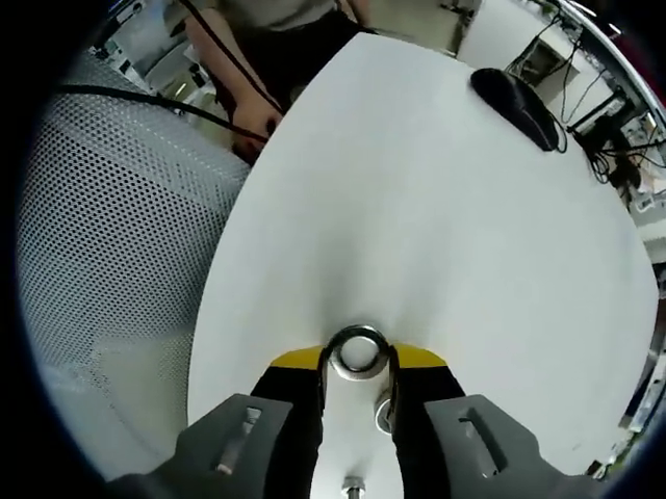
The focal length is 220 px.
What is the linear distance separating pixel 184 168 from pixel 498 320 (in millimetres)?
238

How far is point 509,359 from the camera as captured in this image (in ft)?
0.392

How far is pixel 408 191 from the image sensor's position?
0.137 meters

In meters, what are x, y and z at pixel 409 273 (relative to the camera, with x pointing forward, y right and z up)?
(0.130, 0.037, -0.015)

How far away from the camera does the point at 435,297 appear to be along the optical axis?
12.8cm

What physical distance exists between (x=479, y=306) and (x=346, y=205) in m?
0.112

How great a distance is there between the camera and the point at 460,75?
0.154 m

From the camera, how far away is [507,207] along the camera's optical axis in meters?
0.135

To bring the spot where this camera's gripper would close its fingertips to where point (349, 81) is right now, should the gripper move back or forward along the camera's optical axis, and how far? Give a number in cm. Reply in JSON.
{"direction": "forward", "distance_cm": 2.4}

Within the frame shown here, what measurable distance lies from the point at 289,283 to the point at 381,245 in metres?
0.060

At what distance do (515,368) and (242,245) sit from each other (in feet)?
0.743

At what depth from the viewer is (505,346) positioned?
0.121 meters

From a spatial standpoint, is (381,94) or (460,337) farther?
(381,94)

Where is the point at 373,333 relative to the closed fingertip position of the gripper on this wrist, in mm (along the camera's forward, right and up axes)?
(-4, 3, 5)

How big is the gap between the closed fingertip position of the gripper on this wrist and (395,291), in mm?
34

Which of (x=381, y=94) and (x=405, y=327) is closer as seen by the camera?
(x=405, y=327)

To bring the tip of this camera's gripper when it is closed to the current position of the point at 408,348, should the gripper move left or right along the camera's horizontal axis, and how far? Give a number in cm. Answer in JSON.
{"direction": "right", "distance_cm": 1.8}

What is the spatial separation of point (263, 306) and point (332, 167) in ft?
0.330

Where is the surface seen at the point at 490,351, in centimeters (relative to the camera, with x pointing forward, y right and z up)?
(12.1, 10.2, -7.4)

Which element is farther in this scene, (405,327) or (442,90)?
(442,90)

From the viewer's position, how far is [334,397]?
4.71 inches

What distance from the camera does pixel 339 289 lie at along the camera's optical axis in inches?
5.09

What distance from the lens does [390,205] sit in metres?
0.136

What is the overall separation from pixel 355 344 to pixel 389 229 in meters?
0.074

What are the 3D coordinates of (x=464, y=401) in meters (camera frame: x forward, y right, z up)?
(0.054, 0.040, -0.052)
